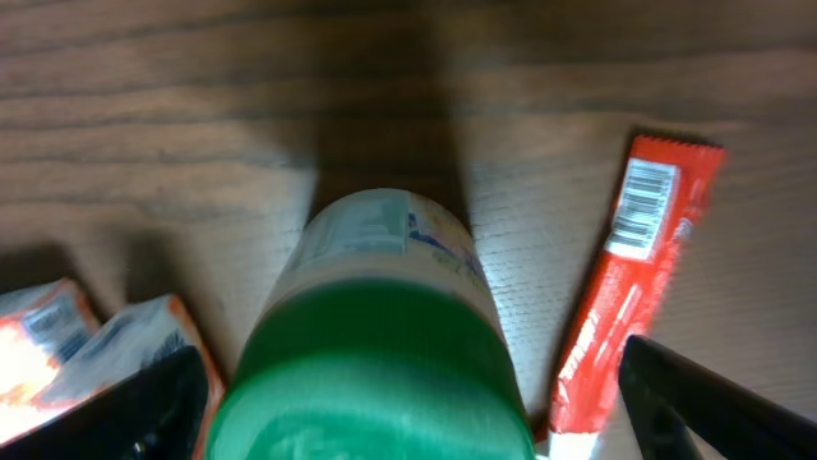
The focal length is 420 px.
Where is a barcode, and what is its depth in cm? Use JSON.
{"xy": [647, 187], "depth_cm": 13.6}
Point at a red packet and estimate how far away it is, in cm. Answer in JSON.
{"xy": [673, 166], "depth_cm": 13.5}
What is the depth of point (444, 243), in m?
0.114
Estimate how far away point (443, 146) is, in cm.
13.8
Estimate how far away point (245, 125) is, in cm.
13.6
